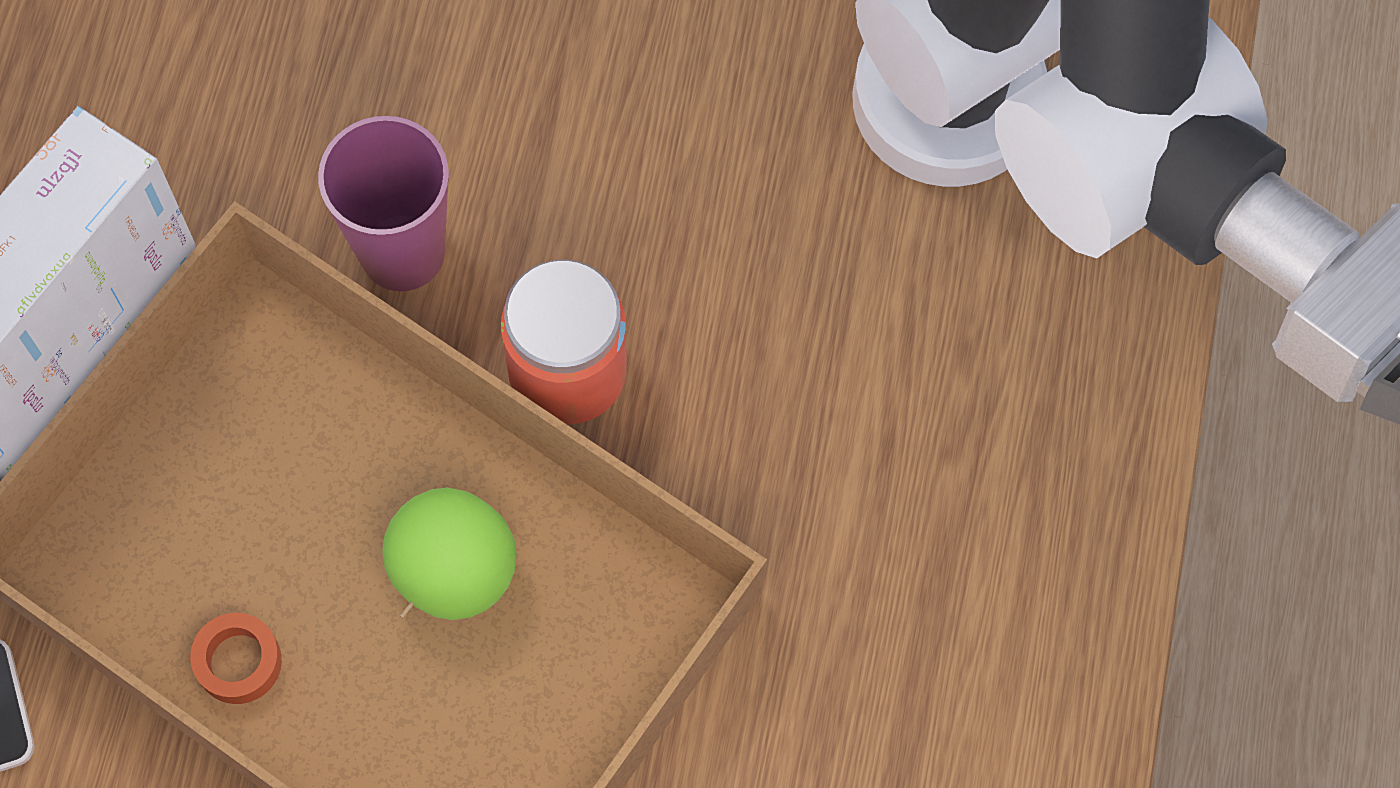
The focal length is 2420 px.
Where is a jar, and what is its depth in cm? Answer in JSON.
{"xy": [565, 339], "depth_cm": 137.3}
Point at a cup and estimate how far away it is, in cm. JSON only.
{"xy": [389, 194], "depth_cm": 147.7}
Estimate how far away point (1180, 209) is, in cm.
116.9
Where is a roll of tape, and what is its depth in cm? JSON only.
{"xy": [217, 636], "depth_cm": 139.8}
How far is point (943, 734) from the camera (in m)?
1.405
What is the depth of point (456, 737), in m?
1.396
